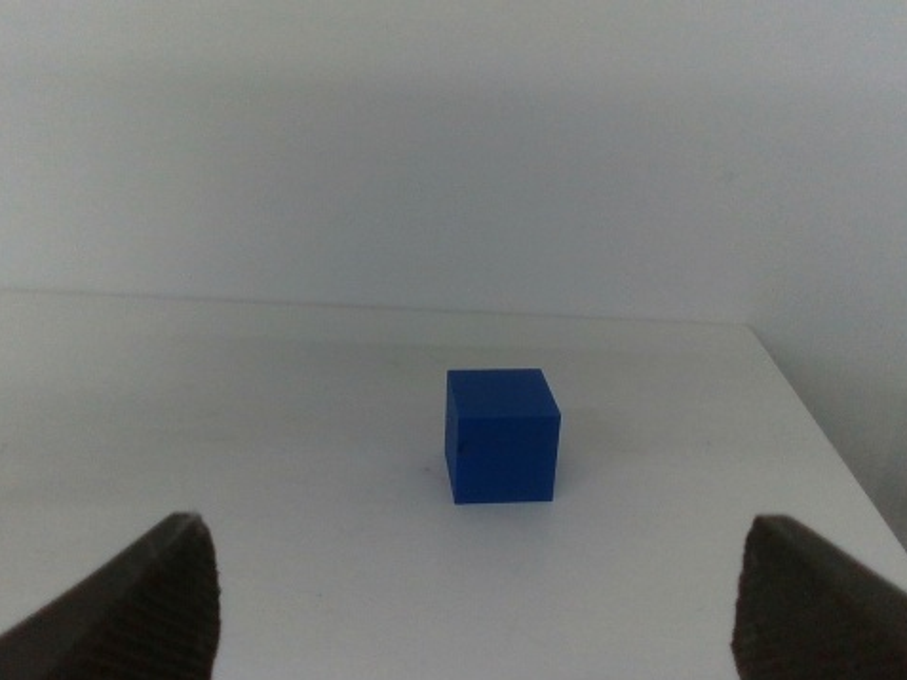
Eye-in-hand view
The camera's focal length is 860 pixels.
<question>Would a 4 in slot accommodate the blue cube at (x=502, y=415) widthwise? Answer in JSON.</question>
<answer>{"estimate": true}</answer>
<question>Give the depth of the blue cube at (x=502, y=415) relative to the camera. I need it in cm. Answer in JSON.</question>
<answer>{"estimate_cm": 41.1}</answer>
